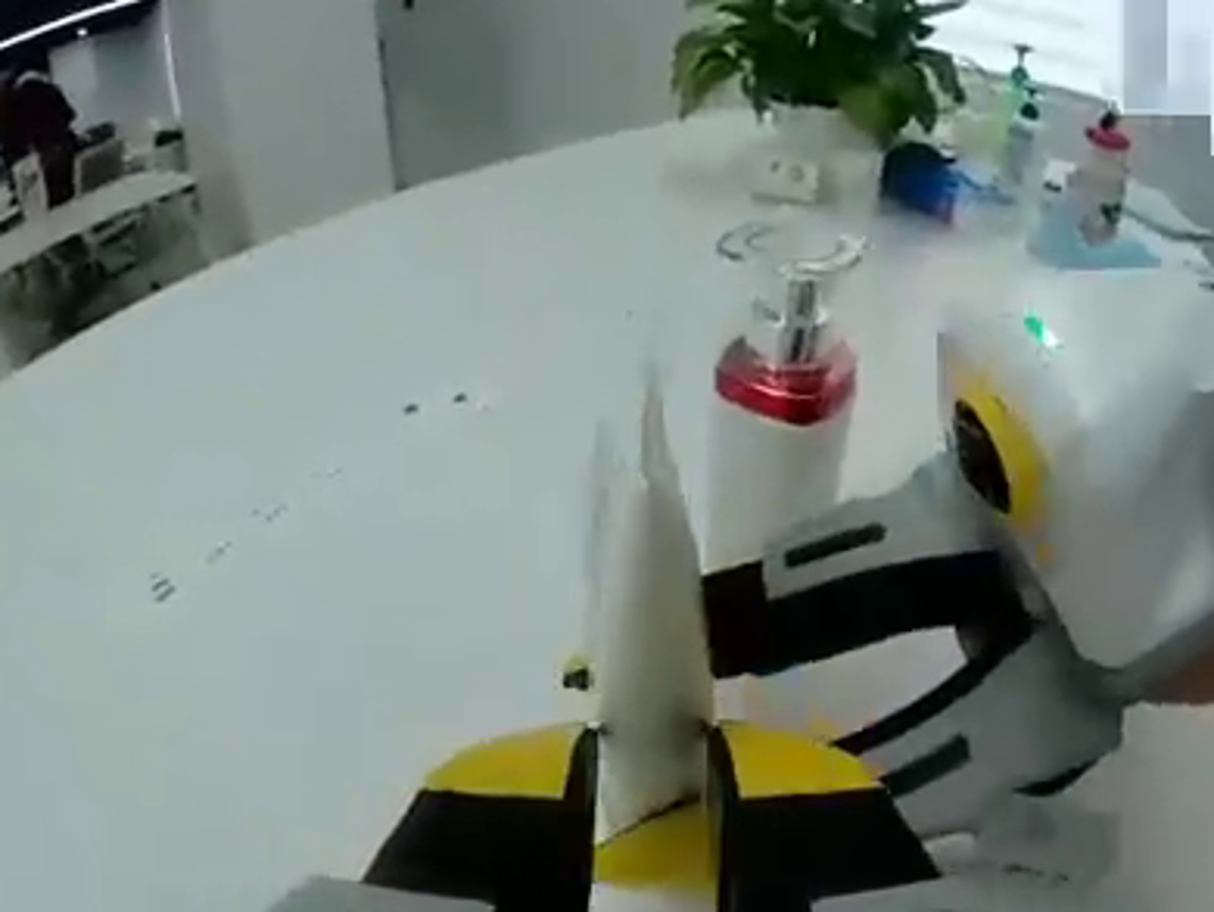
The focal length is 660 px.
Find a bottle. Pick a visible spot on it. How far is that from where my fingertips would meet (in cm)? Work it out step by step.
Where the fingertips would meet: at (628, 680), depth ≈ 12.4 cm
Bottle: at (782, 406), depth ≈ 18.9 cm
Forward = object depth - fingertip depth = 18.9 - 12.4 = 6.5 cm
Right of the fingertips ≈ 4.4 cm
Down from the fingertips ≈ -5.6 cm
Straight-line distance = sqrt(forward^2 + right^2 + down^2) = sqrt(6.5^2 + 4.4^2 + (-5.6)^2) = 9.6 cm
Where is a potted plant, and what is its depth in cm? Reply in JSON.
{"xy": [817, 38], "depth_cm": 67.8}
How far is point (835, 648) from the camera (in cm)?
16.7
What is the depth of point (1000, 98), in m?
0.859
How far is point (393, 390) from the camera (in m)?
0.440
